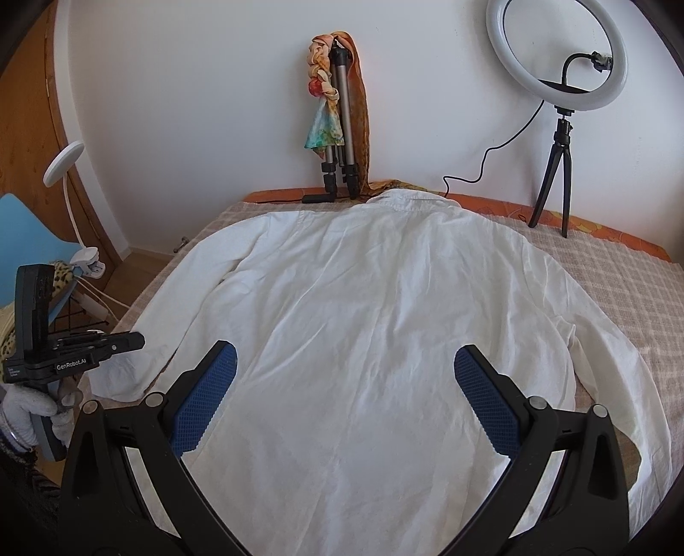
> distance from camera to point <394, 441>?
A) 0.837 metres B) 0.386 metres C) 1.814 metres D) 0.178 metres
D) 0.178 metres
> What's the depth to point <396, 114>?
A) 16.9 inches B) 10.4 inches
A) 16.9 inches
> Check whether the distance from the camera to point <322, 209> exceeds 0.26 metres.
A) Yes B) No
A) Yes
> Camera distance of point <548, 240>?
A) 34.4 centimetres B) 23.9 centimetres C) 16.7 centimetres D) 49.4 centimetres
A) 34.4 centimetres
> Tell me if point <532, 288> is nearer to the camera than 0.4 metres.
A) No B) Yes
B) Yes
